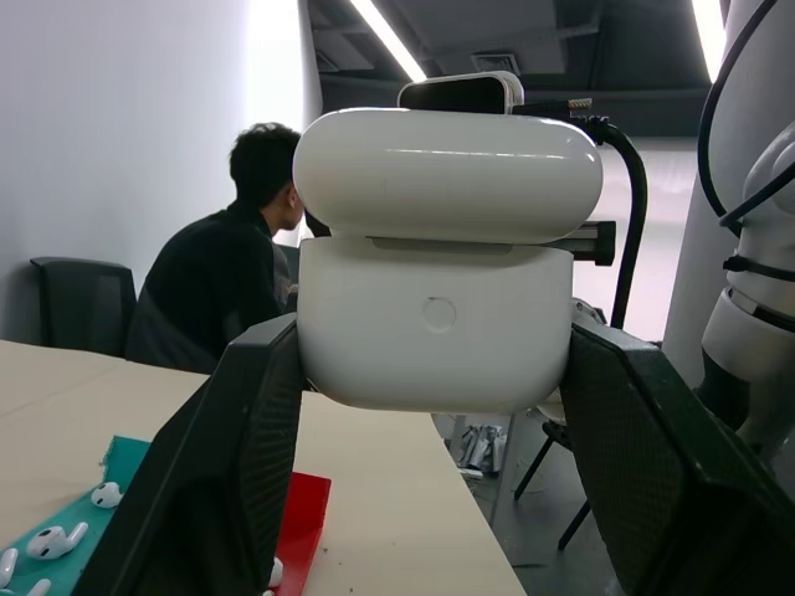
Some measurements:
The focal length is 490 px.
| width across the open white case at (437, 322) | 0.050 m |
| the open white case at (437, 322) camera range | 0.087 m |
